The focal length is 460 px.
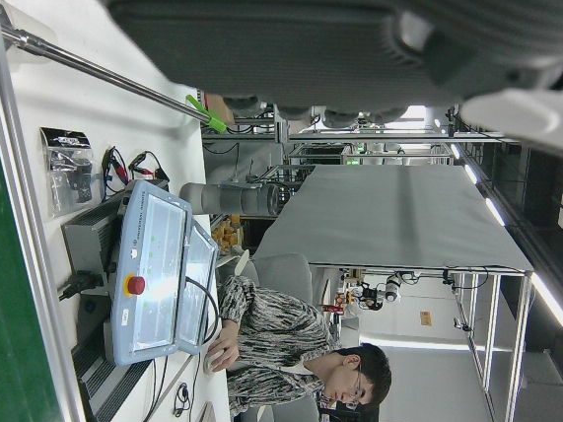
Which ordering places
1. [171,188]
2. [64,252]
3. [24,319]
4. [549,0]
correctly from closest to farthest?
[549,0]
[24,319]
[64,252]
[171,188]

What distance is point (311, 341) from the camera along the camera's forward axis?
4.967 ft

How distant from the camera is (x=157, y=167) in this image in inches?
38.22

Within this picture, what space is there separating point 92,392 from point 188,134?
2.119 ft

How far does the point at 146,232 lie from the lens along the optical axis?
75.9 centimetres

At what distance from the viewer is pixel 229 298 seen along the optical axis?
4.550 ft

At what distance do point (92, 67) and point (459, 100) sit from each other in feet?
2.328

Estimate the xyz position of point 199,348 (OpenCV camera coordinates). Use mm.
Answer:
(-183, 308, 1023)

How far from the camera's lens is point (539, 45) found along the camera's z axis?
0.065 meters

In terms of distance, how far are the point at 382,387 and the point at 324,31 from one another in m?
1.525

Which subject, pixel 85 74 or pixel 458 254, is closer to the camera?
pixel 85 74

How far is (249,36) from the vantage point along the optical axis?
79 millimetres

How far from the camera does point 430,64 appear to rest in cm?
7.9

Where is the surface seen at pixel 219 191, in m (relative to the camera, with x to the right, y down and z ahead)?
(-0.149, -0.046, 1.100)

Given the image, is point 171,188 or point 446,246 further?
point 446,246

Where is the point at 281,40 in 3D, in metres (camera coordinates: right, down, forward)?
(0.000, -0.029, 0.078)

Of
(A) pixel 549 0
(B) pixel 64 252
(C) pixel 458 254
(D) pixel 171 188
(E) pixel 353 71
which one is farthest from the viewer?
(C) pixel 458 254

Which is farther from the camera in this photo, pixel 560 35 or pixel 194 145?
pixel 194 145

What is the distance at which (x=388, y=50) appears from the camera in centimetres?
7.8

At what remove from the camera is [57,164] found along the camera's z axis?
0.682 meters

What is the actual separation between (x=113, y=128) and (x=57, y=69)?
157mm

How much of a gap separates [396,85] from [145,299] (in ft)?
2.443

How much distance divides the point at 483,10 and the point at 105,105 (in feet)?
2.732
